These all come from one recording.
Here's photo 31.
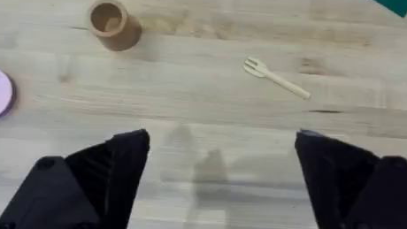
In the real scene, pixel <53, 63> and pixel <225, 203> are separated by 13.3 inches, point to point.
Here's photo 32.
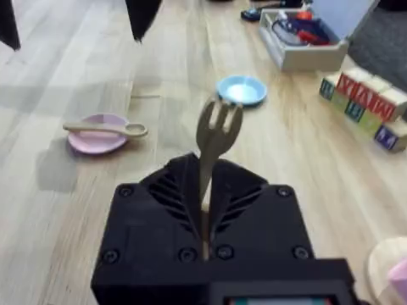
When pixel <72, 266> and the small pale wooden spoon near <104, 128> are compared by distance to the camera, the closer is pixel <72, 266>.
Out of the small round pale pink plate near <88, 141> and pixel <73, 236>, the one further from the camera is the small round pale pink plate near <88, 141>.
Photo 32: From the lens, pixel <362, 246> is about 12.1 inches away.
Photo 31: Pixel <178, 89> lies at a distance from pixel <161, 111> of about 1.7 inches.
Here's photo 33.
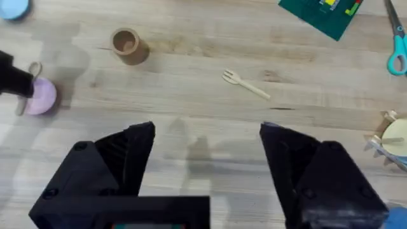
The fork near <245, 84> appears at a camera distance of 19.7 inches.
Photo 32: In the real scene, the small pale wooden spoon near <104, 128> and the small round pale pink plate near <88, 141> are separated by 1.0 inches, point to point.
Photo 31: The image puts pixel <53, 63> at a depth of 20.1 inches.
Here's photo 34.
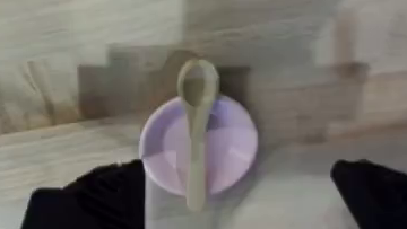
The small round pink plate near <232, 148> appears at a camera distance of 11.2 inches.
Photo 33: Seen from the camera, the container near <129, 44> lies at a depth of 19.0 inches.
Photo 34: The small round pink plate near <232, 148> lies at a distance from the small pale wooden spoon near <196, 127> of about 1.4 inches.
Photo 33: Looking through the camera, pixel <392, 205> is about 18.7 inches away.
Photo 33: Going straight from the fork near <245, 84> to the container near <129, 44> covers 10.2 inches.
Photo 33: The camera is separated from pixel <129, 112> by 19.2 inches.
